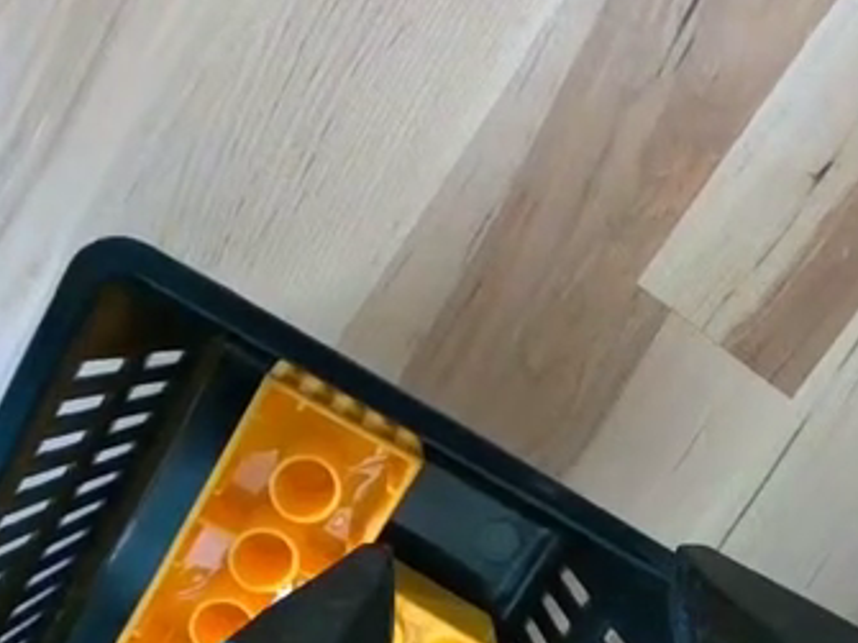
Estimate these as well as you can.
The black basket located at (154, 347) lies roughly 8.2 centimetres from the fingertips.
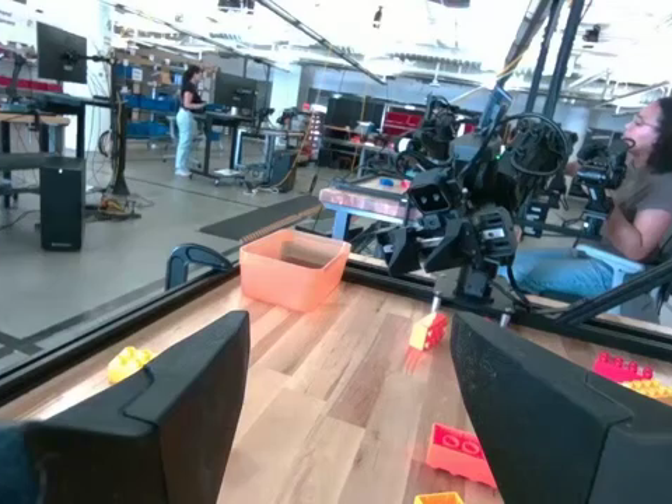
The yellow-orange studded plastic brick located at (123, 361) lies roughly 37.0 centimetres from the fingertips.
